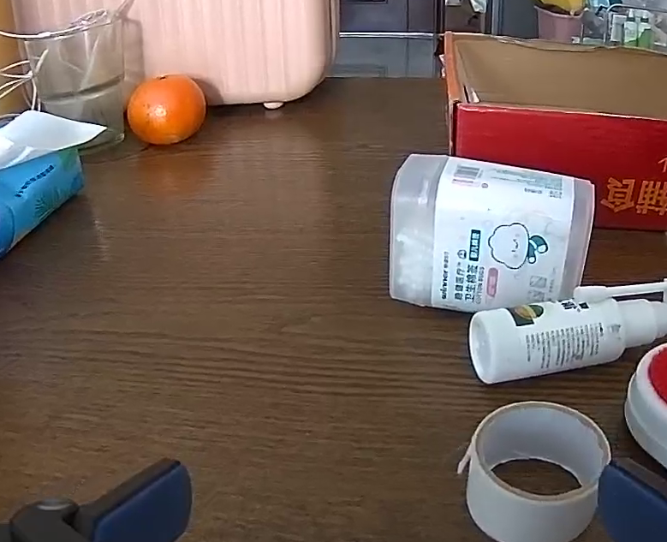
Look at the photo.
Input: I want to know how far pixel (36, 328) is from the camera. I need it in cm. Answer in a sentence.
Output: The camera sees pixel (36, 328) at a depth of 29.8 cm.
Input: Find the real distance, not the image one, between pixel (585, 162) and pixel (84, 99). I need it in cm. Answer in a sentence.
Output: The real-world distance between pixel (585, 162) and pixel (84, 99) is approximately 39.1 cm.
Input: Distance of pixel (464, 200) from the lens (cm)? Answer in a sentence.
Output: Pixel (464, 200) has a depth from the camera of 25.4 cm.
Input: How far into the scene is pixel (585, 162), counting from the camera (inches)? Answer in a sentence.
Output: The camera sees pixel (585, 162) at a depth of 12.9 in.
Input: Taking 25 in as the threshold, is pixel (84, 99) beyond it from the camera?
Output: No.
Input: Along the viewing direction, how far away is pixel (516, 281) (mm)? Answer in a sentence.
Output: The z-distance from the camera to pixel (516, 281) is 262 mm.
